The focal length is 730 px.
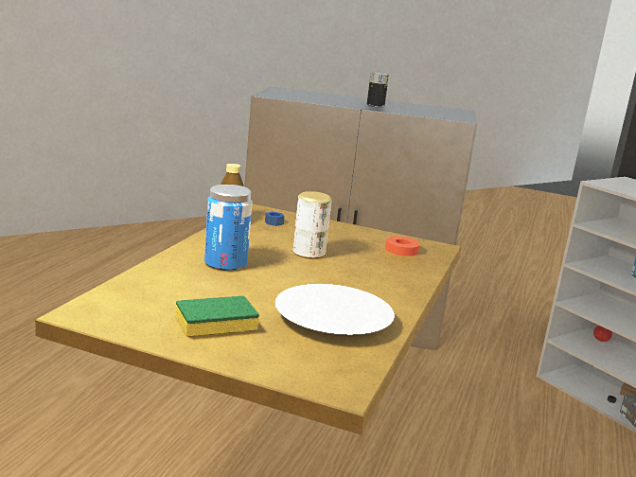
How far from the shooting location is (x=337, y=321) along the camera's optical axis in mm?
1166

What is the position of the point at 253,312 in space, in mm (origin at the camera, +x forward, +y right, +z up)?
(1106, -99, -114)

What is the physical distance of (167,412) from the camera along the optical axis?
2179 mm

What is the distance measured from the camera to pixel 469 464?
6.920 ft

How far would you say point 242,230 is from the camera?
4.304 feet

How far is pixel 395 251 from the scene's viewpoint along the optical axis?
1517 mm

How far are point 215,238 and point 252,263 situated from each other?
0.106 meters

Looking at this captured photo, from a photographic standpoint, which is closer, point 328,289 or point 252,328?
point 252,328

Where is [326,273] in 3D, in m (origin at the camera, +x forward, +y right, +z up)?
(1.375, 0.017, -0.065)

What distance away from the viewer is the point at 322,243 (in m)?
1.434

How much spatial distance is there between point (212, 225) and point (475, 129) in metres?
1.459

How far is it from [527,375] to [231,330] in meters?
1.847

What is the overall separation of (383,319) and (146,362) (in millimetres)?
382

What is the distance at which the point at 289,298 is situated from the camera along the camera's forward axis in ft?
3.960

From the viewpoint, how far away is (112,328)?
1064 millimetres

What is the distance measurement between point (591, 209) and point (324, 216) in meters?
1.427

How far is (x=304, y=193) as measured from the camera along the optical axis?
1.433 meters

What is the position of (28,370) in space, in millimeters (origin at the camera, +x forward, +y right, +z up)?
(2311, -936, -428)

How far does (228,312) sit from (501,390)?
1.688m
